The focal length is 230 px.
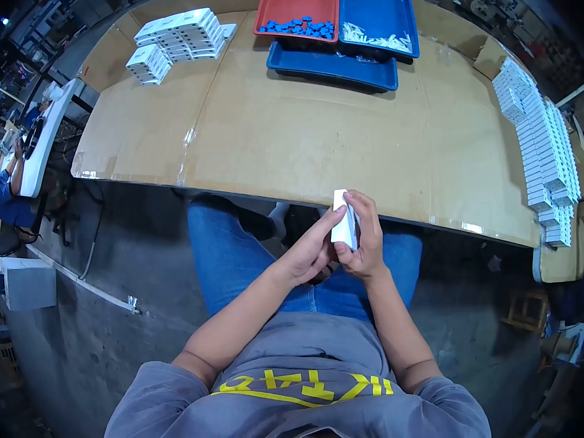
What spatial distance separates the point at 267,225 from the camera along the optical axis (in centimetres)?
99.3

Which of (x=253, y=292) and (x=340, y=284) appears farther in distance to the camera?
(x=340, y=284)

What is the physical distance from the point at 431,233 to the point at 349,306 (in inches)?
36.69

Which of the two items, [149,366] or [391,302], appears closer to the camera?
[149,366]

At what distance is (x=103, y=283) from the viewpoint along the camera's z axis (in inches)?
47.36

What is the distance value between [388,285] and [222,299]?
357 millimetres

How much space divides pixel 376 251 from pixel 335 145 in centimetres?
26.9

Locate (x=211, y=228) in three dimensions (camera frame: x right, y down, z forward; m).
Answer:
(-0.205, 0.023, 0.553)

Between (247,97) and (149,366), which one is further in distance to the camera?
(247,97)

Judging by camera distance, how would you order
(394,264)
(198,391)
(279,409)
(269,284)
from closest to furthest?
(279,409) → (198,391) → (269,284) → (394,264)

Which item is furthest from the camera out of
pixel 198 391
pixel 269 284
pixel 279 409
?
pixel 269 284

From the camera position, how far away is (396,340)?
0.350 meters

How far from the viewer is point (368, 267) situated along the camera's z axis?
346 mm

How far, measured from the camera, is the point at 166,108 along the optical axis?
52.9cm

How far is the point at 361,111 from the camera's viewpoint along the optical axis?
507mm

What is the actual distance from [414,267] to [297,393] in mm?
451

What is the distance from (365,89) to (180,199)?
3.509 feet

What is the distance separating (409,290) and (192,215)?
2.048 ft

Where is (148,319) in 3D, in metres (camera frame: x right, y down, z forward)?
(-0.949, 0.661, 1.158)

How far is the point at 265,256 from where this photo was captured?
0.545 m

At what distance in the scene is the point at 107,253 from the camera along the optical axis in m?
1.201

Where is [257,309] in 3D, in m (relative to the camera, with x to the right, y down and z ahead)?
(-0.057, 0.148, 0.348)

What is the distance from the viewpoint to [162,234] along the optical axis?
3.836 feet
